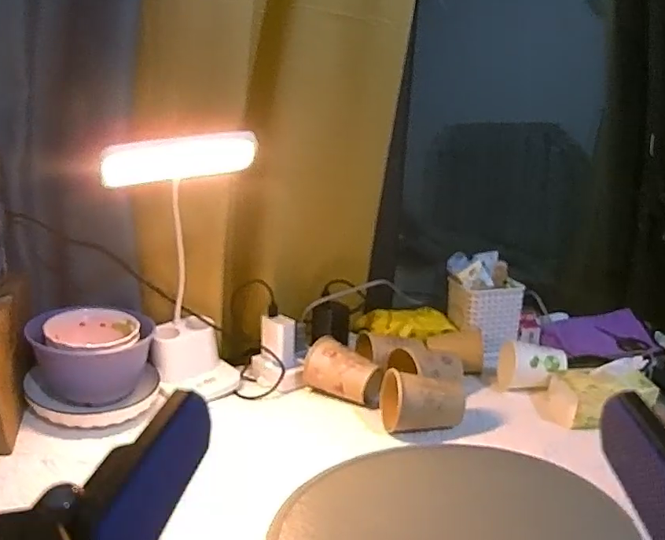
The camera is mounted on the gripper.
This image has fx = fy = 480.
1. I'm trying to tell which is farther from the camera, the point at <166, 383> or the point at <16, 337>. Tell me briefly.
The point at <166, 383> is the more distant one.
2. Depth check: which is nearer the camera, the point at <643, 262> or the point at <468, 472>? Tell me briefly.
The point at <468, 472>, I think.
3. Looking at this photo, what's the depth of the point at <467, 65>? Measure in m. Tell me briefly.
That's 0.836 m.
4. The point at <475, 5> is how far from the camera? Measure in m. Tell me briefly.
It's roughly 0.815 m from the lens.
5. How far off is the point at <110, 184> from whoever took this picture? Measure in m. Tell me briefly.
Its depth is about 0.406 m.
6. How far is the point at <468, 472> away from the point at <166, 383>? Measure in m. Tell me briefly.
0.371 m or so.
